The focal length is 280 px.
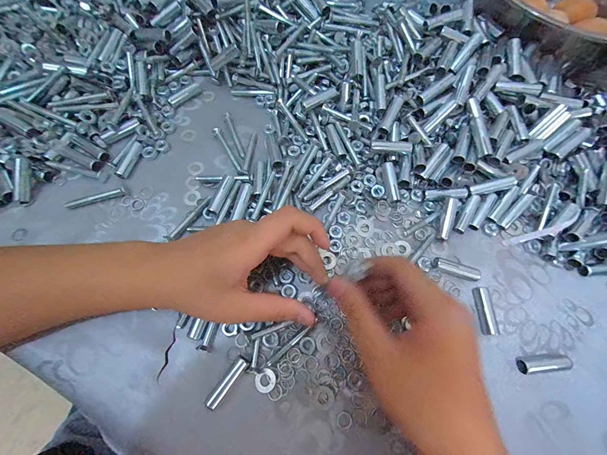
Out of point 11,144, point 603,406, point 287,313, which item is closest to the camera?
point 287,313

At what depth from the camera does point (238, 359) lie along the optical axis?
0.211 meters

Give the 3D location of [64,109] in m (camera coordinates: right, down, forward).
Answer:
(-0.239, -0.118, 0.278)

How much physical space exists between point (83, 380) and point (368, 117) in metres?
0.335

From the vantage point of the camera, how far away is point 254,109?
0.315 m

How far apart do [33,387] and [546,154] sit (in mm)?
743

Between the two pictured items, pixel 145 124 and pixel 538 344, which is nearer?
pixel 538 344

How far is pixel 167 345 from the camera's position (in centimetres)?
21.9

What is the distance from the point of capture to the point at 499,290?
24.9cm

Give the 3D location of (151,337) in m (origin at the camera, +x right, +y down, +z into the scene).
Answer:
(-0.121, 0.088, 0.222)

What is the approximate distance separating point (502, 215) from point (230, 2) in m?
0.360

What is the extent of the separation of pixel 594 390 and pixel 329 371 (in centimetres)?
21.6

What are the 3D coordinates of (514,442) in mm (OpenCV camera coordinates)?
(157, 160, 208)

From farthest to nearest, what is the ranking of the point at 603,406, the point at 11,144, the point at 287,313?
1. the point at 11,144
2. the point at 603,406
3. the point at 287,313

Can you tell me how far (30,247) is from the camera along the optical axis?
0.205 metres

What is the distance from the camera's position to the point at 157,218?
0.262 meters

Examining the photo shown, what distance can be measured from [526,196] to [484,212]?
1.60 inches

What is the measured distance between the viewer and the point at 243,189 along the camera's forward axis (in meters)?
0.260

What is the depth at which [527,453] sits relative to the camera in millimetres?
206

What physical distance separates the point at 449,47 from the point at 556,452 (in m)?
0.362

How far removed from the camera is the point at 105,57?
298 millimetres

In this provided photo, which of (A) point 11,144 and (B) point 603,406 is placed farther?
(A) point 11,144

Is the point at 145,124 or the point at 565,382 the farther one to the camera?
the point at 145,124
